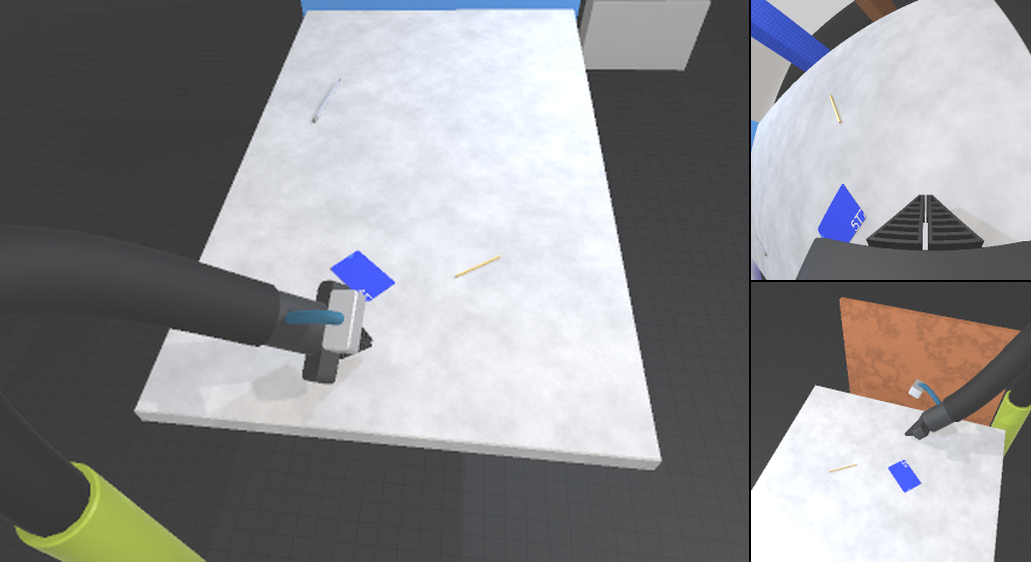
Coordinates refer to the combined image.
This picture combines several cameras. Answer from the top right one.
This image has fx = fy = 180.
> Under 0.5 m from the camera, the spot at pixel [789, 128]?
Yes
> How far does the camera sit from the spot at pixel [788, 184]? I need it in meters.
0.300
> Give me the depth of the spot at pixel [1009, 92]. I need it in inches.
4.7
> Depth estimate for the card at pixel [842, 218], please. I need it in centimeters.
18.5
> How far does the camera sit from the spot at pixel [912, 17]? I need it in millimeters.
238
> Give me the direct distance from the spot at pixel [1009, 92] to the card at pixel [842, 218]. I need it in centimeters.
21.4
